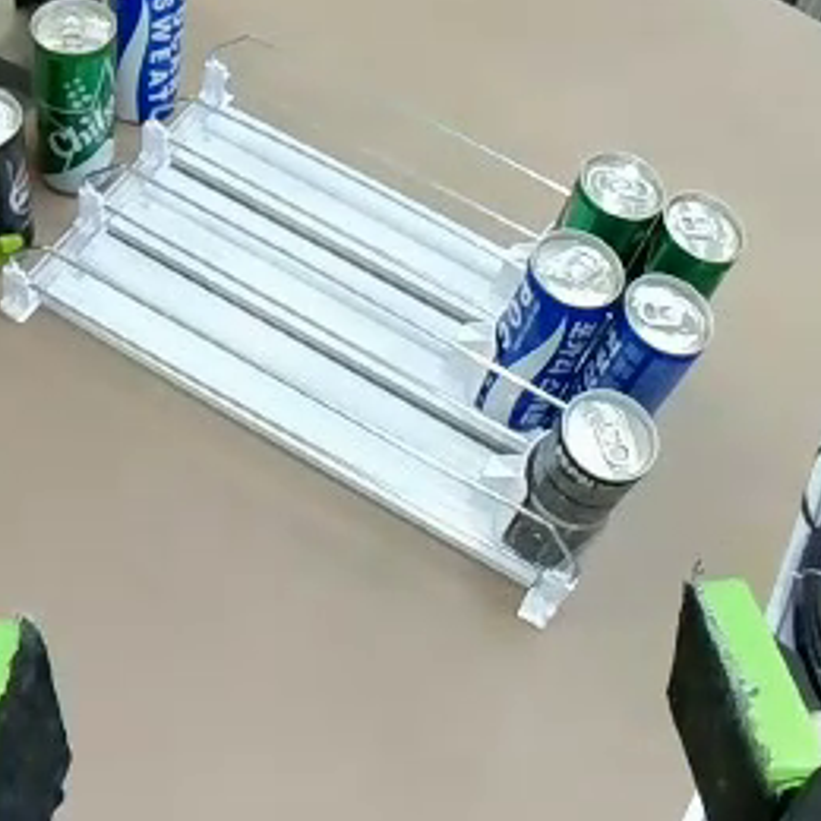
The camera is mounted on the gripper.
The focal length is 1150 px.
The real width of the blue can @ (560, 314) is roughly 5.0 cm.
